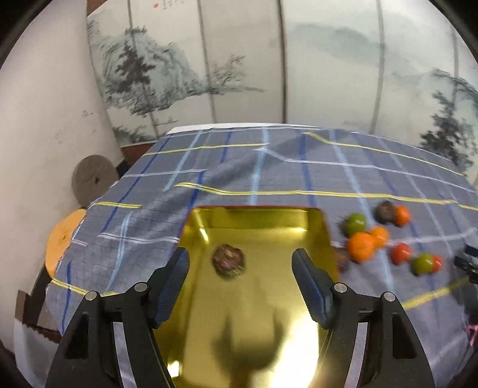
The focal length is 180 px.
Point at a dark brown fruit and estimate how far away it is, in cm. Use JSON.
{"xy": [228, 261], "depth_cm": 20.8}
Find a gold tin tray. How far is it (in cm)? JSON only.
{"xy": [256, 218], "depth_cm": 24.8}
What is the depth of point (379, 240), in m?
0.195
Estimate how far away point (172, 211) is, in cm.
28.8
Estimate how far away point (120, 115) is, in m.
1.166
